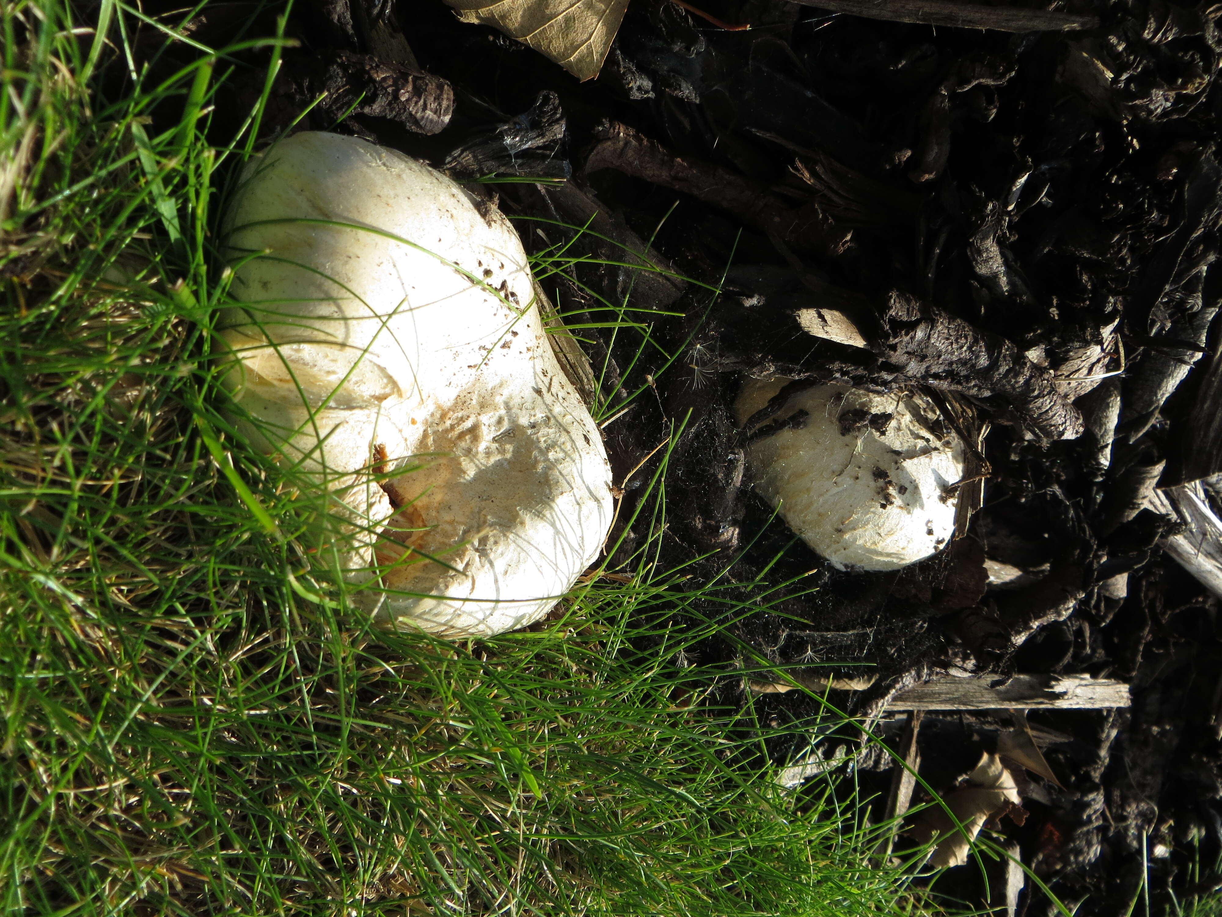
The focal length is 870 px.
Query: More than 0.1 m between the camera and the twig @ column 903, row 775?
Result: yes
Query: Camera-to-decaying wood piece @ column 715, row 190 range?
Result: 0.184 m
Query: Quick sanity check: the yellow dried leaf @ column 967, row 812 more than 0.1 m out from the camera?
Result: yes
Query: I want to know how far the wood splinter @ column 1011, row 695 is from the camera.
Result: 0.220 m
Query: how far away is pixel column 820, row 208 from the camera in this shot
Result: 0.185 m
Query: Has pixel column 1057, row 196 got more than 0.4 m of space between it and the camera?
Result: no
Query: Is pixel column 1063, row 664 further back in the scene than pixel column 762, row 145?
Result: yes
